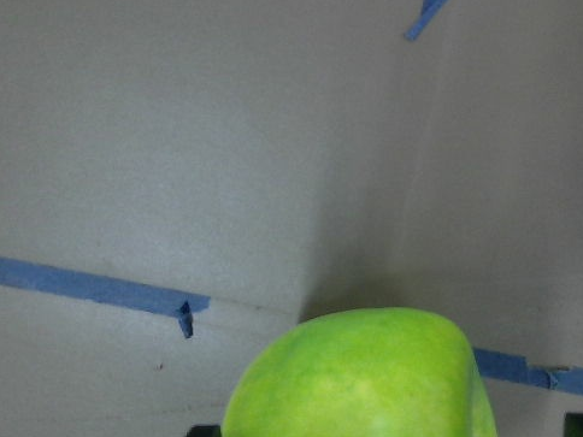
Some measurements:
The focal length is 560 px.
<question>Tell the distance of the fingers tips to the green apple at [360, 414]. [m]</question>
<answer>around 0.022 m</answer>
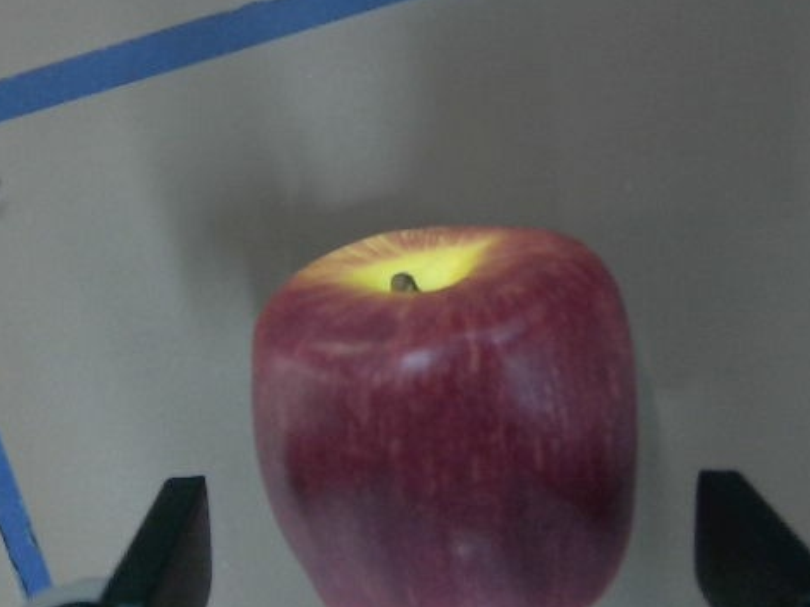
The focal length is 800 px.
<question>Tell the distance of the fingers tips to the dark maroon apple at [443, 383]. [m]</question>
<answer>around 0.026 m</answer>
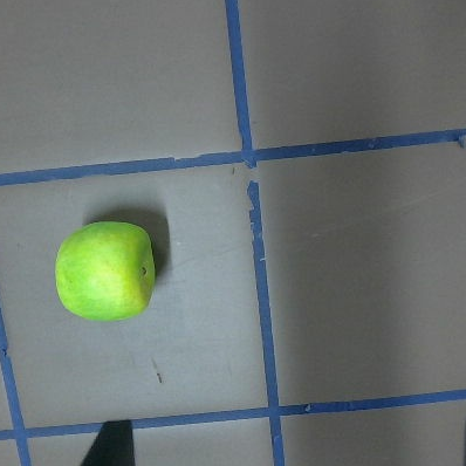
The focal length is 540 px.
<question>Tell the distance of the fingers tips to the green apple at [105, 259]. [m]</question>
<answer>around 0.277 m</answer>
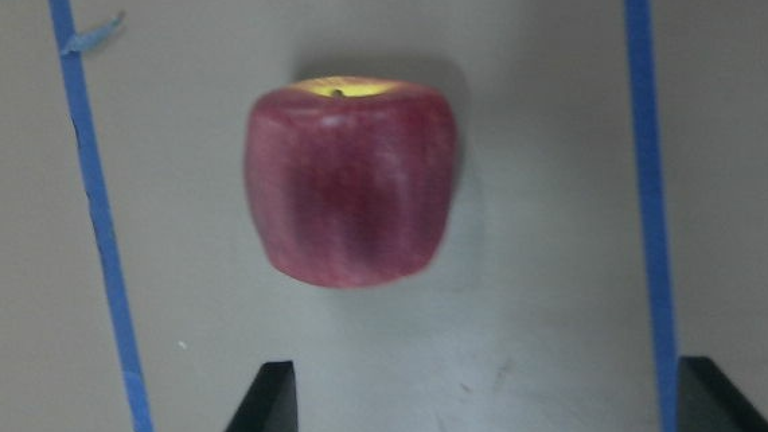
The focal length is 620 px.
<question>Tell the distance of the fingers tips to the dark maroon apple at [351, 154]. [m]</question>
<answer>around 0.099 m</answer>
